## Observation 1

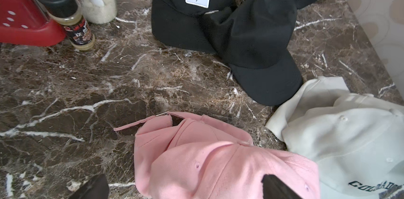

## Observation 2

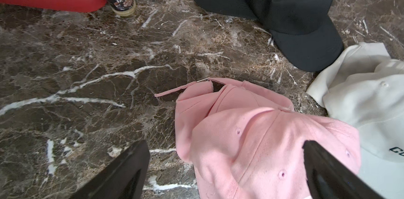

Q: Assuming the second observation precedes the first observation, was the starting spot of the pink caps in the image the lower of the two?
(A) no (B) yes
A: A
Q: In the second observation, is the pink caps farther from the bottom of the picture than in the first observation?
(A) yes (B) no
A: A
